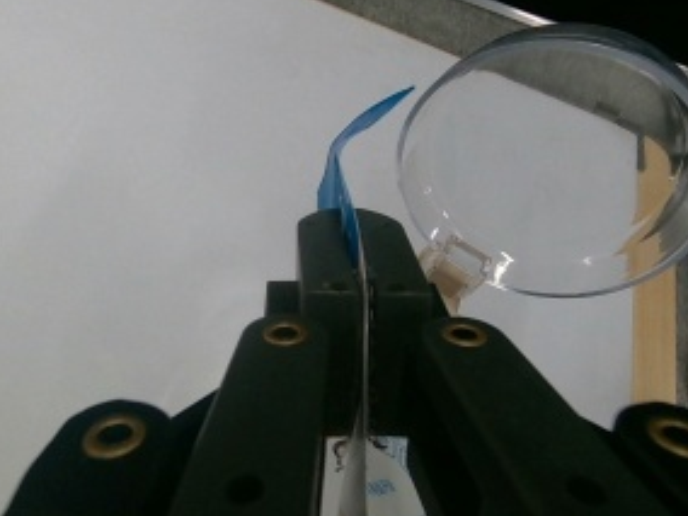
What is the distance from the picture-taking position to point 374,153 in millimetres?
324

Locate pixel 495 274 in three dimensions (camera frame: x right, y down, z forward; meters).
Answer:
(0.048, 0.005, 0.171)

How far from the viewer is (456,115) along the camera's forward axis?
147mm

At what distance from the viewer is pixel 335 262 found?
9.9cm

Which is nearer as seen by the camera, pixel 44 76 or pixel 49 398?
pixel 49 398

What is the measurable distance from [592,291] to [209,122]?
227mm

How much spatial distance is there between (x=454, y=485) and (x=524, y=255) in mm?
110

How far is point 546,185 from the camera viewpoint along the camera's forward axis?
15.9 cm

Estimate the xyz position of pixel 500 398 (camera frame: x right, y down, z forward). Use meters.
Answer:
(0.019, 0.018, 0.067)

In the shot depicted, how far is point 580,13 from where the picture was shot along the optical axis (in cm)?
124.3

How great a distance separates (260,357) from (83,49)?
303 millimetres

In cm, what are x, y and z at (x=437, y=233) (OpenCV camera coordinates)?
(3.0, -0.8, 17.1)

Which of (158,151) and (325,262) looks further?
(158,151)

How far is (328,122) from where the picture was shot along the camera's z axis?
1.065 ft

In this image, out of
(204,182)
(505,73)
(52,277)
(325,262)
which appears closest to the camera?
(325,262)

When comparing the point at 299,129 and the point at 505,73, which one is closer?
the point at 505,73

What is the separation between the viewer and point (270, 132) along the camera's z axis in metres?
0.311

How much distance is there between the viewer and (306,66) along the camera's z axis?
0.339 m

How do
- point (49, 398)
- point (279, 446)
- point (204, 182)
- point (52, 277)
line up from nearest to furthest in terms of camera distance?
point (279, 446)
point (49, 398)
point (52, 277)
point (204, 182)

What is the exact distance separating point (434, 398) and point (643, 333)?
11.73 inches

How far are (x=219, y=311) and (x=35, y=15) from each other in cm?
21.6

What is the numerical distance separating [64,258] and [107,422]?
0.713ft

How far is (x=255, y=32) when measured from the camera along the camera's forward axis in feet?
1.118
